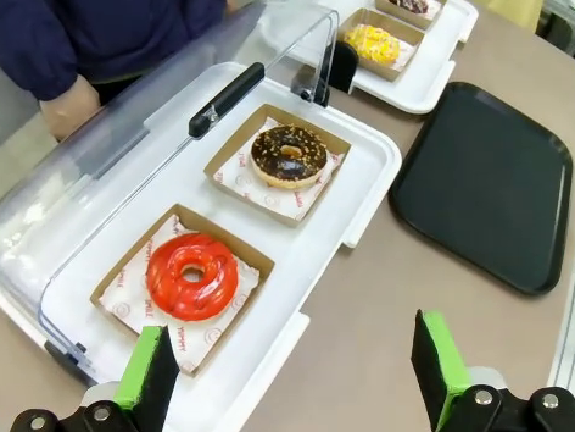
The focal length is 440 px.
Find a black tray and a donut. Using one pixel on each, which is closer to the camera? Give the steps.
Black tray: pixel (483, 184), depth ≈ 57.9 cm
Donut: pixel (188, 299), depth ≈ 40.6 cm
Depths: 40.6 < 57.9
Closer: donut
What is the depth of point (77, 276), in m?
0.444
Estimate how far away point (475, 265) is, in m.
0.496
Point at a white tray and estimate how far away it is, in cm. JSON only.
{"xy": [212, 404], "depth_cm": 38.0}
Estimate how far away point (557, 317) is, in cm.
46.5
